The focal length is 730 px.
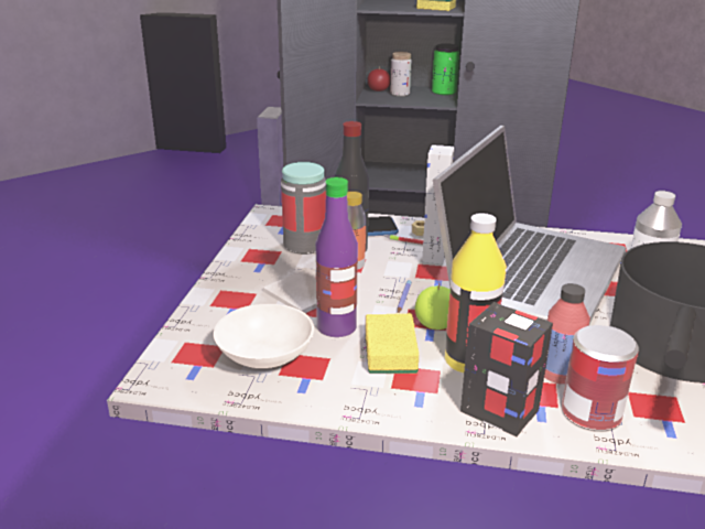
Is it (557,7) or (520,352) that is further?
(557,7)

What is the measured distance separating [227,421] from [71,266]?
1.836m

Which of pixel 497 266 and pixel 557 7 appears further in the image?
pixel 557 7

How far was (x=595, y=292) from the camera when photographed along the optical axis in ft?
3.813

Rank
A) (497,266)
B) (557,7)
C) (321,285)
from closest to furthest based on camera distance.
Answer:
1. (497,266)
2. (321,285)
3. (557,7)

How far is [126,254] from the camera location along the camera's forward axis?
262.9 centimetres

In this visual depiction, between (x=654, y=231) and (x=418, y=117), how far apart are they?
150.0 centimetres

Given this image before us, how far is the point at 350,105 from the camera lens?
2.302 meters

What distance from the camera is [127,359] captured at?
2.053 m

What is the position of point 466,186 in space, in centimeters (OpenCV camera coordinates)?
(18.5, -12.6, 118.5)

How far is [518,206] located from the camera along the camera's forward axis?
2.384m

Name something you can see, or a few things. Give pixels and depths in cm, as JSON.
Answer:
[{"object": "box", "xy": [432, 228], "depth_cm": 124.2}, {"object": "tile", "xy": [295, 290], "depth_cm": 116.9}, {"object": "bottle", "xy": [564, 330], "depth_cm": 93.2}, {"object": "can", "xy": [599, 377], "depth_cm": 84.9}]

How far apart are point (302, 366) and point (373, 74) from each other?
1.608m

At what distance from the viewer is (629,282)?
0.991 metres

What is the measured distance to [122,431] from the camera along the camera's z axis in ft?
5.867

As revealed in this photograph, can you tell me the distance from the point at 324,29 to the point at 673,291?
1341 millimetres

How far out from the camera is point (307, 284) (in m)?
1.185

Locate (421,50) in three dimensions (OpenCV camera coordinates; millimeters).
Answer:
(232, -721, 2455)
